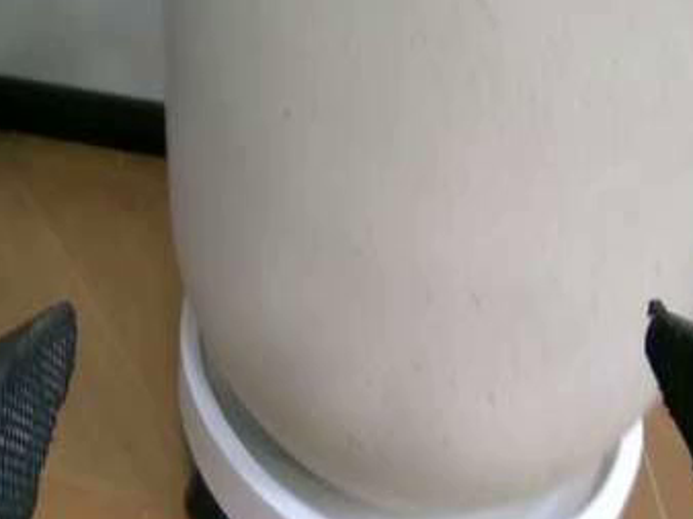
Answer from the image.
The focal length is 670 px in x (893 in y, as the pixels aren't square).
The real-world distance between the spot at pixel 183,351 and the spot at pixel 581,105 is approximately 34.6 cm.
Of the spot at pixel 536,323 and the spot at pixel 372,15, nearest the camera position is the spot at pixel 372,15.
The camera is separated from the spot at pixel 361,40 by 29.0 cm.
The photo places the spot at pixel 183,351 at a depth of 52.6 cm.
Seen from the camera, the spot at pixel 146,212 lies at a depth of 82.0 cm.
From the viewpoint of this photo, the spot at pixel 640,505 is 63.0 cm away.
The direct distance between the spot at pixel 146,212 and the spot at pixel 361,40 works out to 59.0 cm.
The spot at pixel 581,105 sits 29.0 cm from the camera.
